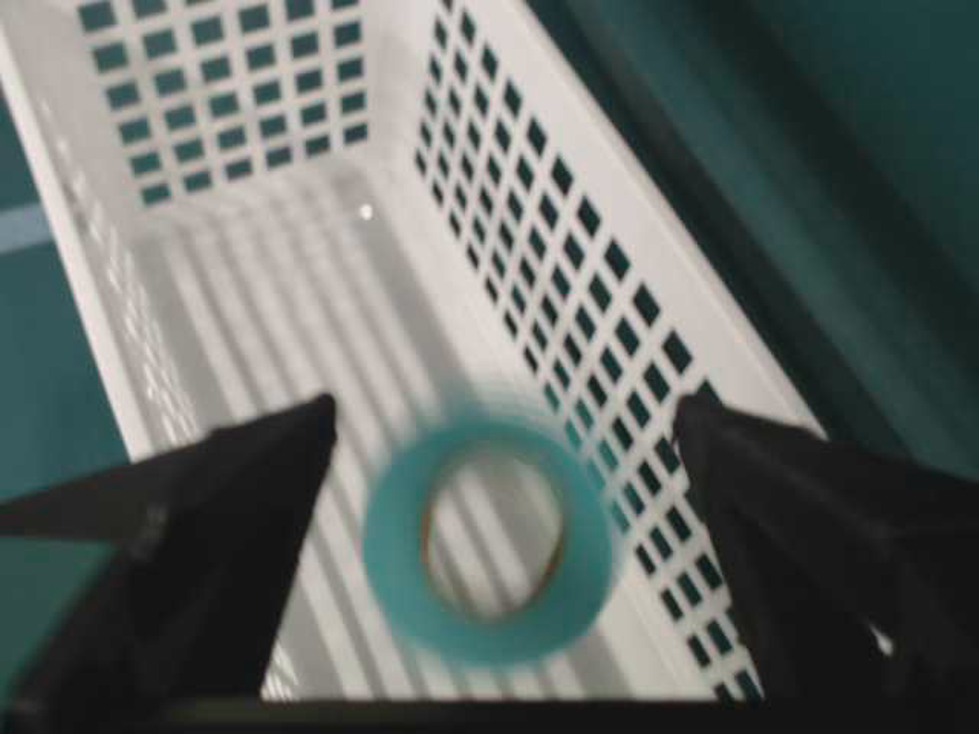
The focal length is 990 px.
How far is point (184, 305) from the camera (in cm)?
36.3
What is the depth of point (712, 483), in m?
0.138
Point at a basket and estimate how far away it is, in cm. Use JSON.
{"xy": [375, 202], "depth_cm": 39.4}
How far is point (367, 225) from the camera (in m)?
0.388
